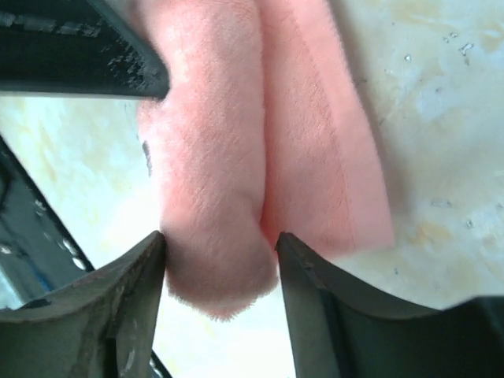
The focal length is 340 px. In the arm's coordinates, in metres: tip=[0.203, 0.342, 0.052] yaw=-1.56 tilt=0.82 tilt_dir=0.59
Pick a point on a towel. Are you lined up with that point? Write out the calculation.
Towel: at (254, 134)
Where the gripper would land if it went straight down: (224, 238)
Offset right in the image ≈ 0.011 m
Offset up in the image ≈ 0.046 m
Image right, in the arm's axes = (cos(yaw), sin(yaw)) = (cos(-1.56), sin(-1.56)) = (0.011, -1.000)
Image up, in the arm's axes = (-sin(yaw), cos(yaw)) = (1.000, 0.011)
Move = offset right · image right + offset up · image up = 0.011 · (0.011, -1.000) + 0.046 · (1.000, 0.011) = (0.046, -0.010) m
Target = tip + move = (0.203, 0.342) + (0.046, -0.010) = (0.249, 0.332) m
Distance to move = √(0.046² + (-0.010)²) = 0.047 m
Lined up (within 0.02 m)? 0.047 ≥ 0.02, so no
